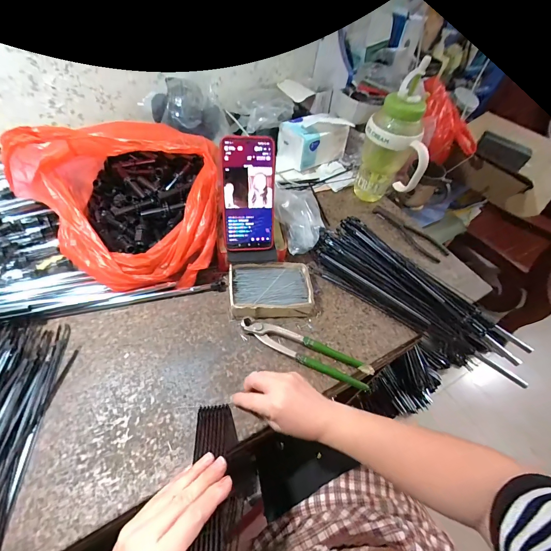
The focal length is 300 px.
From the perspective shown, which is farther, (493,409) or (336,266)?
(493,409)

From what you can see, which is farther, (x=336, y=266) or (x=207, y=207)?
(x=336, y=266)

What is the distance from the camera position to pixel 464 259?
1487 mm

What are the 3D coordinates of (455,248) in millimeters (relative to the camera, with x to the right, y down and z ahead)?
(892, -132, 1472)

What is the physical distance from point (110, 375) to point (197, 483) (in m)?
0.20

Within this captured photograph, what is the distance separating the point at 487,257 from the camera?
1310mm

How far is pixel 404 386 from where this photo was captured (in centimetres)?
108.4

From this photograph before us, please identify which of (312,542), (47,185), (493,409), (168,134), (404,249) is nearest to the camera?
(312,542)

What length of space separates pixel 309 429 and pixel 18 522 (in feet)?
1.01

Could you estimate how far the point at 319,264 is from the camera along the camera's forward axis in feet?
1.80

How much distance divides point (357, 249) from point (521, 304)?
3.768ft

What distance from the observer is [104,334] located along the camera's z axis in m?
0.42

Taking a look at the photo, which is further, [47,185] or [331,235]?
[331,235]

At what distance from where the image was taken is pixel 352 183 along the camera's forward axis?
701 millimetres

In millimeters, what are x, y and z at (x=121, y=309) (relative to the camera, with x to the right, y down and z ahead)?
(-235, 52, 451)

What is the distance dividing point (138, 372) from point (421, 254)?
552 mm

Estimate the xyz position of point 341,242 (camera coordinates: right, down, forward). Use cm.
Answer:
(12.4, -6.1, 55.3)

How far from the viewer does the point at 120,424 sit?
1.179 ft

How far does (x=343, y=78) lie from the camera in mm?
706

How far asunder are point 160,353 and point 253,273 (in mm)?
183

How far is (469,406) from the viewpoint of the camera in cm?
120.3

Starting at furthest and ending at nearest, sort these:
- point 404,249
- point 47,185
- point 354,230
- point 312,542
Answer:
1. point 404,249
2. point 354,230
3. point 47,185
4. point 312,542

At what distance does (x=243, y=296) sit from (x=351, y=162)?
48.5cm
